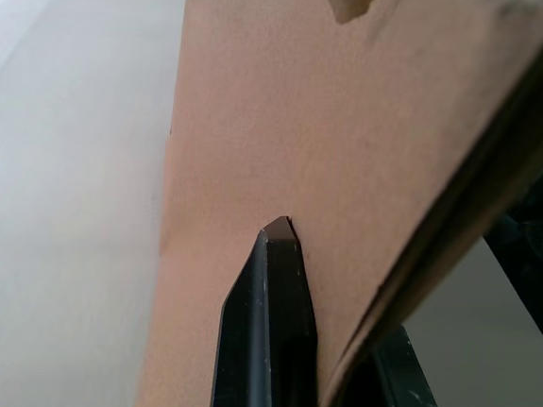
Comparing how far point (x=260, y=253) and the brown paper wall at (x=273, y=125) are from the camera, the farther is the brown paper wall at (x=273, y=125).
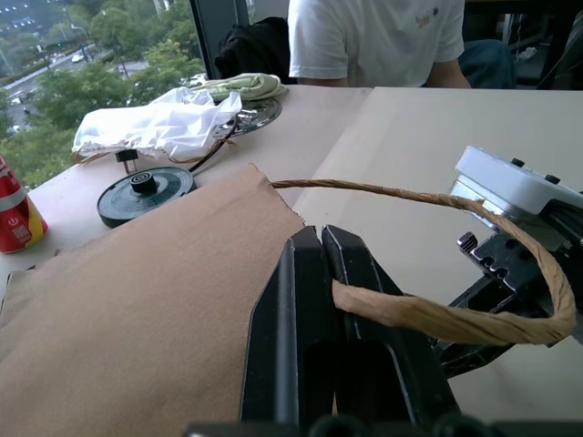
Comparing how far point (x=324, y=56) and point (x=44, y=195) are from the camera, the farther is point (x=324, y=56).
